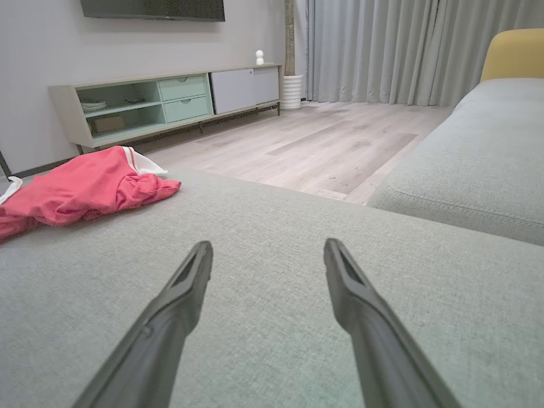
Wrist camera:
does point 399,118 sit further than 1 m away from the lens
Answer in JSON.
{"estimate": true}
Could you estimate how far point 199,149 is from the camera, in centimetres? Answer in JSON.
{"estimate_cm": 211.2}
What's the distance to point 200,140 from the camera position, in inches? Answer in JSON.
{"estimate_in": 91.6}
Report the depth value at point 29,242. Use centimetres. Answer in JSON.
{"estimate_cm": 31.8}
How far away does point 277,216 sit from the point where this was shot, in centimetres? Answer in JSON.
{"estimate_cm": 33.4}
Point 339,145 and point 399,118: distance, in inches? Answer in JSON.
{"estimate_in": 40.7}
